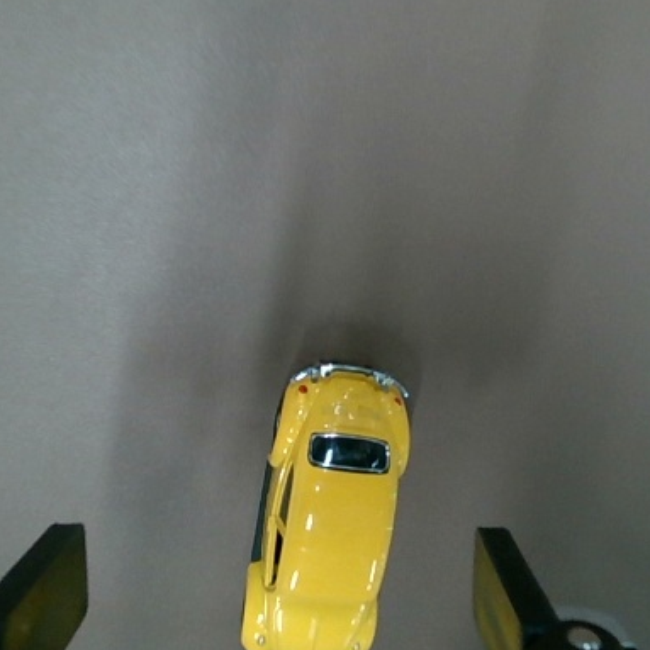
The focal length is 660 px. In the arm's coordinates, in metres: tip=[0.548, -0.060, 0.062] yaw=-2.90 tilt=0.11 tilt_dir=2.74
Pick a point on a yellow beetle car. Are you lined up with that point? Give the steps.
Yellow beetle car: pixel (340, 453)
Where the gripper would land: (279, 469)
Error right in the picture ≈ 0.018 m
Error up in the picture ≈ 0.007 m
Picture right, in the arm's axes = (cos(yaw), sin(yaw)) = (cos(-2.90), sin(-2.90)) = (-0.971, -0.239)
Picture up, in the arm's axes = (-sin(yaw), cos(yaw)) = (0.239, -0.971)
Move = error right × picture right + error up × picture up = 0.018 × (-0.971, -0.239) + 0.007 × (0.239, -0.971) = (-0.016, -0.011) m
Target = tip + move = (0.548, -0.060) + (-0.016, -0.011) = (0.532, -0.071) m
Length of the move = √((-0.016)² + (-0.011)²) = 0.019 m
Lined up (within 0.02 m)? 0.019 < 0.02, so yes
